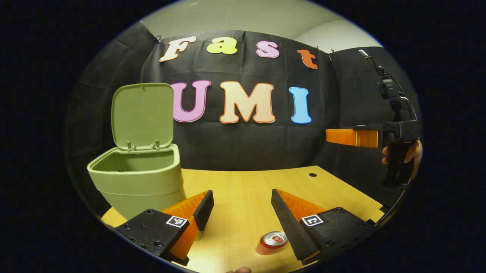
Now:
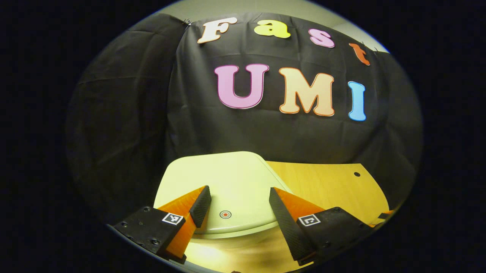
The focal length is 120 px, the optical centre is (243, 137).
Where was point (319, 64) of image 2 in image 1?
[260, 75]
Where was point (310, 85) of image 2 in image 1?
[248, 95]
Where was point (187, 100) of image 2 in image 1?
hidden
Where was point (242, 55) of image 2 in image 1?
[191, 73]
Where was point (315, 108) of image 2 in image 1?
[254, 116]
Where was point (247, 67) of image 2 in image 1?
[193, 84]
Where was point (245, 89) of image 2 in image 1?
[190, 103]
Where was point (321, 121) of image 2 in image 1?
[262, 127]
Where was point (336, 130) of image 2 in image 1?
[280, 135]
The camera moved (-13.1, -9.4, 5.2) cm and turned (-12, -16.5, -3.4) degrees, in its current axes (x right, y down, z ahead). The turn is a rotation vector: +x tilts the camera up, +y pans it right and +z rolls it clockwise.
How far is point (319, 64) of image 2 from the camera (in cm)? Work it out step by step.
Same point in image 1: (260, 75)
Lens distortion: too large to triangulate
Depth: about 47.8 cm
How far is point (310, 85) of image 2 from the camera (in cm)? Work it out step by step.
Same point in image 1: (248, 95)
Lens distortion: too large to triangulate
Depth: about 54.2 cm
